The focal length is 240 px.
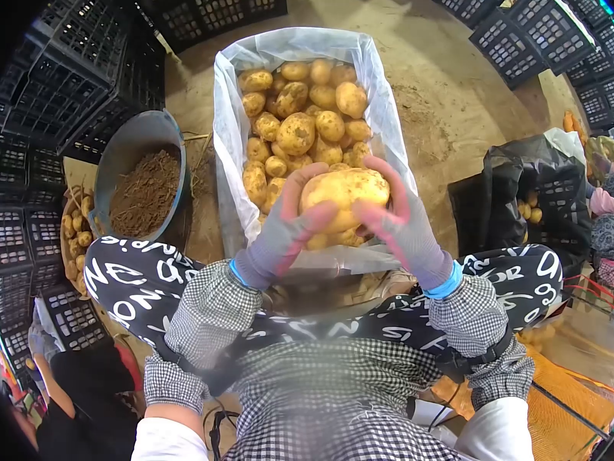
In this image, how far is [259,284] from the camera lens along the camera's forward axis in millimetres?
288

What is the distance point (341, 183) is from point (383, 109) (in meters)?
0.25

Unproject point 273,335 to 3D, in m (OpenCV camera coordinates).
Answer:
(-0.058, 0.174, 0.367)

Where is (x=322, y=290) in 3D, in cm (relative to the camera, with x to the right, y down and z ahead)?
(4.4, 17.6, 67.5)

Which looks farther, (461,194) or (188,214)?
(188,214)

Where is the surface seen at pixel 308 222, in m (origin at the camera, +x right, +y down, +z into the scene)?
(0.001, -0.008, 0.248)

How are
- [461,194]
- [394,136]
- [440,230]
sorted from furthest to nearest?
[440,230], [461,194], [394,136]

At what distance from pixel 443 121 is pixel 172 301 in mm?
885

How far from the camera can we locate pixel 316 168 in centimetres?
29.0

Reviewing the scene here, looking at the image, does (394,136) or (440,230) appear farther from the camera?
(440,230)

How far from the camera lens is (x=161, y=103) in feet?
2.28

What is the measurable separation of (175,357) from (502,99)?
1.39 meters

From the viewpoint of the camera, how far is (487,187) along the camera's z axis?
418mm

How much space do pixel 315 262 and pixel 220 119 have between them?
0.32 meters

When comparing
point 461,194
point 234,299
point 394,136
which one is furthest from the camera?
point 461,194

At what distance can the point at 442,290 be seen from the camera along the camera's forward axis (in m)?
0.24

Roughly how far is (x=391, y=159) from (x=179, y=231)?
674mm

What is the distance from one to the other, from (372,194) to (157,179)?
0.68 m

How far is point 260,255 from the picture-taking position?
263 millimetres

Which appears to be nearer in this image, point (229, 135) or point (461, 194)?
point (229, 135)

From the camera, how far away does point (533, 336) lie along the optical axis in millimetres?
518

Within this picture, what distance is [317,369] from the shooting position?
1.050 feet

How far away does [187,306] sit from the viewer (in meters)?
0.26
